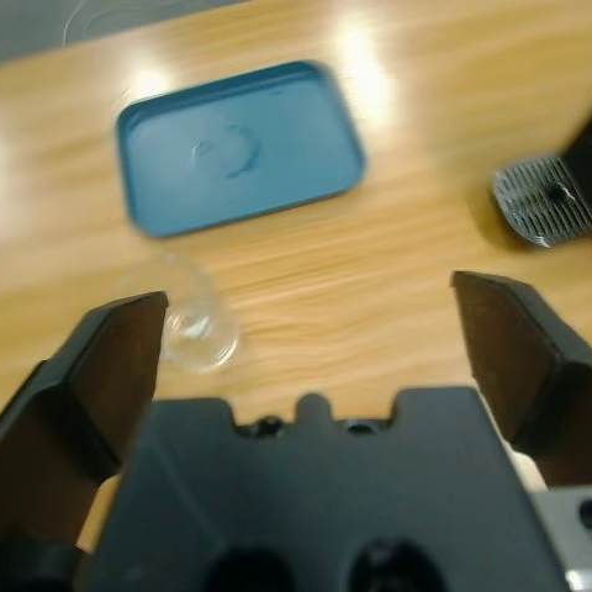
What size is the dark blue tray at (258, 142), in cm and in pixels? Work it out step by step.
Physical span ≈ 23.8 cm
Edge pixels: (123, 177), (349, 119)
Span in the image = sqrt((349 - 123)^2 + (177 - 119)^2) = 233 px
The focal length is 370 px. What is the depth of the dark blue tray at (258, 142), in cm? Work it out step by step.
Distance = focal length * physical span / span in the image = 370 * 23.8 / 233 = 37.8 cm
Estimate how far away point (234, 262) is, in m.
0.345
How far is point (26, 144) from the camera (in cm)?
39.5
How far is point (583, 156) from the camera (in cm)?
30.4
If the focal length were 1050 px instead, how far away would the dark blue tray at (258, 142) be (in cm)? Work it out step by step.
Distance = focal length * physical span / span in the image = 1050 * 23.8 / 233 = 107.3 cm
